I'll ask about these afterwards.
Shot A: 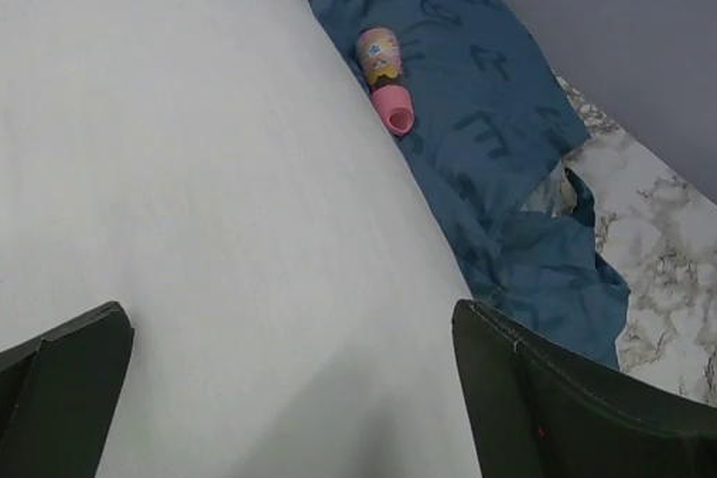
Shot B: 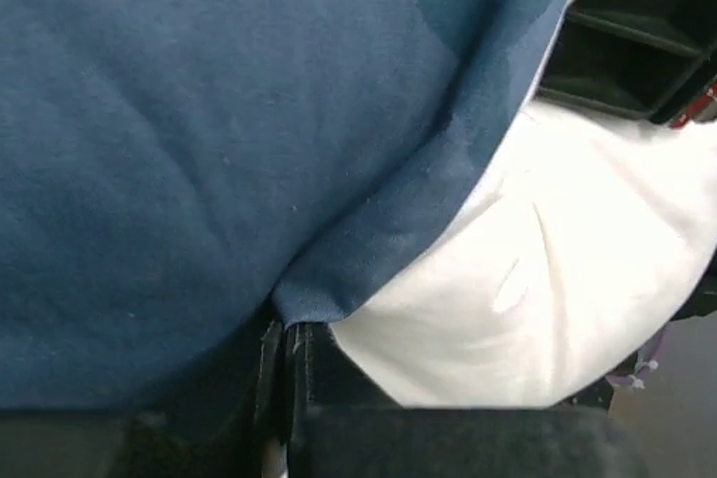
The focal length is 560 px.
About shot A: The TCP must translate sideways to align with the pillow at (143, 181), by 4.7 centimeters to the left.
